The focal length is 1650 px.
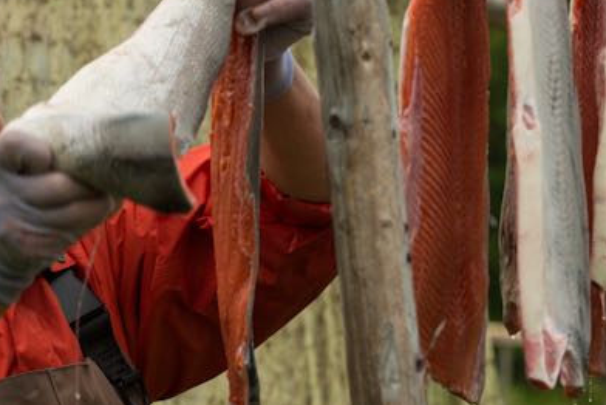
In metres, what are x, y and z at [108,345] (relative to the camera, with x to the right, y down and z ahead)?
(-0.33, 0.24, 2.77)

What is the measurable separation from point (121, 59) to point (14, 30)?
2.03 meters

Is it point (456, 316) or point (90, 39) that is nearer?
point (456, 316)

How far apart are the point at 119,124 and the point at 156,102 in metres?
0.26

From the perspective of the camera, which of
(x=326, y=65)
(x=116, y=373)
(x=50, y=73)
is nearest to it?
(x=326, y=65)

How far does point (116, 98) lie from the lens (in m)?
2.10

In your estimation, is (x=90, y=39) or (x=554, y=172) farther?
(x=90, y=39)

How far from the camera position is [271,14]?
2489mm

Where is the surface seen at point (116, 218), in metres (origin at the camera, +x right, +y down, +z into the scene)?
(-0.33, 0.03, 2.96)

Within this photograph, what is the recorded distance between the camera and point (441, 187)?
268 cm

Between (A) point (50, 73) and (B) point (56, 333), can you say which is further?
(A) point (50, 73)

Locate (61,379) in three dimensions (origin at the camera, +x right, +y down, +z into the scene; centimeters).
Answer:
(-38, 28, 257)

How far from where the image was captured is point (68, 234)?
1.98m

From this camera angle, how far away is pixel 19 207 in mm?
1955

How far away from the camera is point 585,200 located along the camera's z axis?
259cm

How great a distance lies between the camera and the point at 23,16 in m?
4.18

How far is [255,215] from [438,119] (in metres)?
0.36

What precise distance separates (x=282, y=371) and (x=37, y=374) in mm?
2216

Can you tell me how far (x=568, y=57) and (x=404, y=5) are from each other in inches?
109

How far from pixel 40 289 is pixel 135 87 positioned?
2.17ft

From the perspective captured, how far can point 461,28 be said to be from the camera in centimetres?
271

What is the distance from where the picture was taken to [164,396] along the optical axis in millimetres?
3070

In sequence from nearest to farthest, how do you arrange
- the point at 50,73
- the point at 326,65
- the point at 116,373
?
the point at 326,65
the point at 116,373
the point at 50,73
